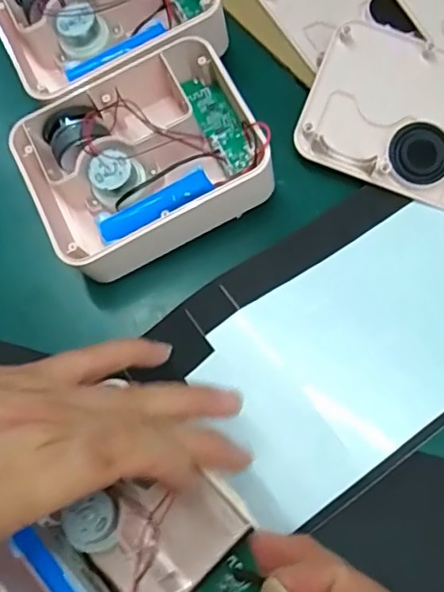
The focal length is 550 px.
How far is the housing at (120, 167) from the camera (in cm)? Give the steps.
Edge pixels: (47, 234), (267, 125)
Actual size ≈ 14.2 cm
Size in the image = √((267 − 47)² + (234 − 125)²) = 246 px
Distance from the camera = focal length × actual size / size in the image = 550 × 14.2 / 246 = 31.7 cm
